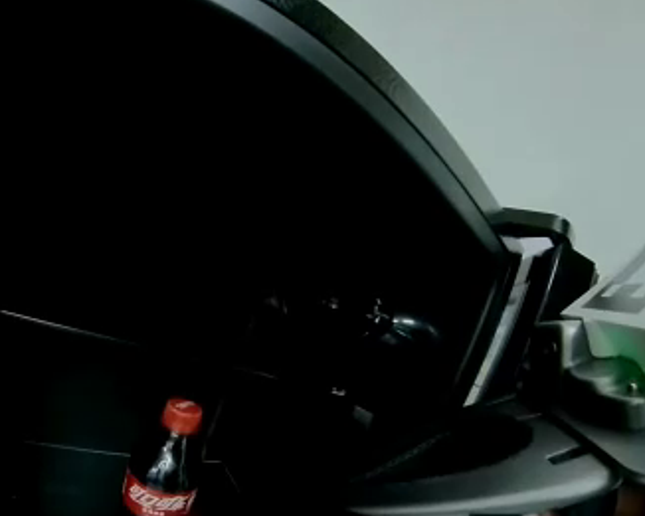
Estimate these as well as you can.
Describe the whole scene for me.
A large, very dark area with a curved dark edge fills most of the view, and a bottle with a red cap and red label stands near the bottom left. On the right are grey and black mechanical-looking parts with a faint green glow. A plain pale surface fills the top right.

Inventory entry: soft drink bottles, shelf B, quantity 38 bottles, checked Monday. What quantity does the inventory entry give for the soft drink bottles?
The entry gives a quantity of 38 bottles.

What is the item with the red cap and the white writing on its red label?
A bottle of cola

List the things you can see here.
Cola bottle, dark curved-edge structure, grey and black parts, pale wall

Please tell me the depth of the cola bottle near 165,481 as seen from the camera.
The cola bottle near 165,481 sits about 15.7 cm away.

